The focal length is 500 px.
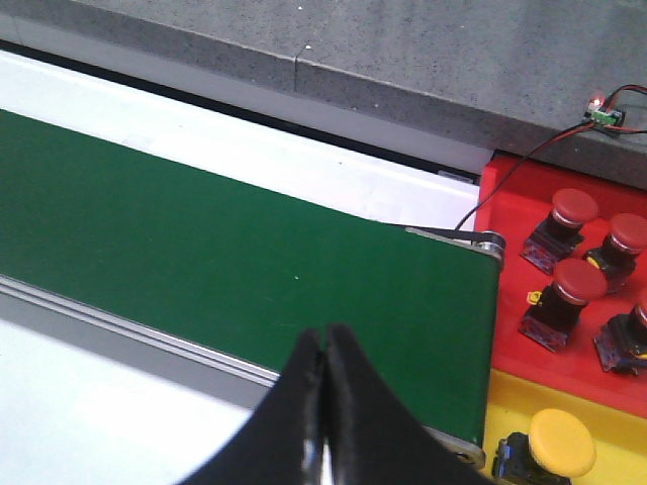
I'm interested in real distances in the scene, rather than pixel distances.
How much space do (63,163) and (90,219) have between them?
7.4 cm

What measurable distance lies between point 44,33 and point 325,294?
1.649ft

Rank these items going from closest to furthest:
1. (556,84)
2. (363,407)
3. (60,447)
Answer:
(363,407) < (60,447) < (556,84)

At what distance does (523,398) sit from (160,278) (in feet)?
0.90

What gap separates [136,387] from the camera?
1.190 ft

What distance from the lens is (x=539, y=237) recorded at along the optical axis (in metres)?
0.45

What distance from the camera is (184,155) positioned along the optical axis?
53.6 cm

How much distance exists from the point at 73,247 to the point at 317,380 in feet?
1.05

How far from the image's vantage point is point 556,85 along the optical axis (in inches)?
20.30

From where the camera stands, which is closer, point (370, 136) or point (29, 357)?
point (29, 357)

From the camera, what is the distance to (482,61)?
21.08 inches

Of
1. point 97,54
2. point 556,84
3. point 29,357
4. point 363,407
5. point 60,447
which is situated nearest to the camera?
point 363,407

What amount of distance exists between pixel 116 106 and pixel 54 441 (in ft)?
1.26

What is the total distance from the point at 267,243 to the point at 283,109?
240 millimetres

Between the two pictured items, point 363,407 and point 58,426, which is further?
point 58,426

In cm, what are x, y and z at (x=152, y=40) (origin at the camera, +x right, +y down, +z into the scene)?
(-18.2, -20.6, 54.4)

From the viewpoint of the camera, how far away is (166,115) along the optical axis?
0.58 meters

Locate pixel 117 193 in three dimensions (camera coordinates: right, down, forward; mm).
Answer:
(-160, -30, 395)

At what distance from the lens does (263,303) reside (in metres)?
0.34

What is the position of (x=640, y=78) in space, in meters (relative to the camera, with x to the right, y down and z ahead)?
(0.347, -0.165, 0.543)

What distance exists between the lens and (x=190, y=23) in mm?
531

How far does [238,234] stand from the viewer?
0.38m

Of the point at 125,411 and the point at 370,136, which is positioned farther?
the point at 370,136
